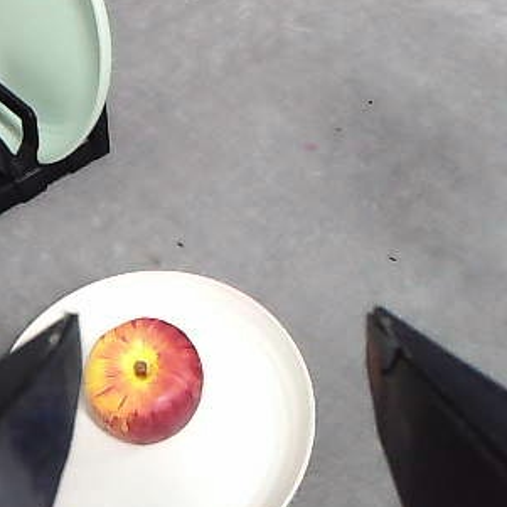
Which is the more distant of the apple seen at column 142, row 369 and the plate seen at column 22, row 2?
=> The plate.
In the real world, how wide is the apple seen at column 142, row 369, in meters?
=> 0.07 m.
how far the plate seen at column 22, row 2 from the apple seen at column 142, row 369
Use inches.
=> 12 in.
